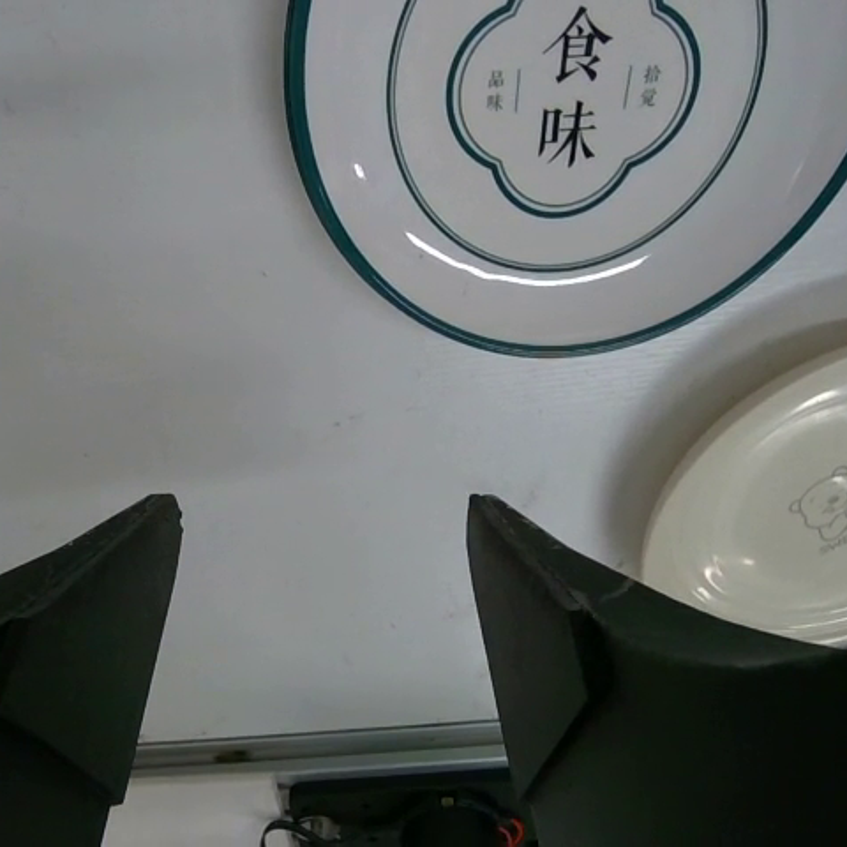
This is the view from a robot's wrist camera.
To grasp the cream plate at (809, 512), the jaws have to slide right.
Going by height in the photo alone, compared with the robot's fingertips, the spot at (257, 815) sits lower.
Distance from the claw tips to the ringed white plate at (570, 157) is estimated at 6.2 in.
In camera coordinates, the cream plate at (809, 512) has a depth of 12.3 in.
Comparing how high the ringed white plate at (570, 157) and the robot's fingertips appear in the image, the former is higher.
